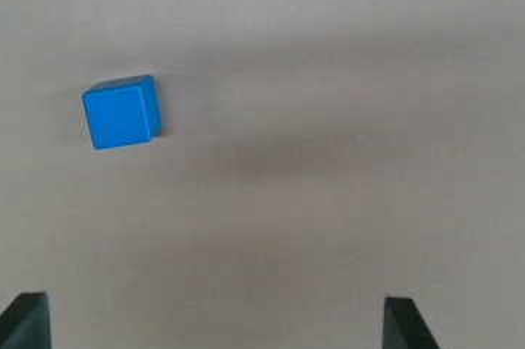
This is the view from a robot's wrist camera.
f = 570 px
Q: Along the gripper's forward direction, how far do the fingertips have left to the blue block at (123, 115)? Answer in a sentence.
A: The approach-axis offset between the TCP and the blue block at (123, 115) is 30.8 cm.
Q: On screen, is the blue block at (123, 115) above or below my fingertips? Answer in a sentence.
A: The blue block at (123, 115) appears above the fingertips in the frame.
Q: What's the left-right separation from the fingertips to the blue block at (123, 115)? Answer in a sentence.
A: I need to move sideways to line up with the blue block at (123, 115), and the move is 9.7 cm to the left.
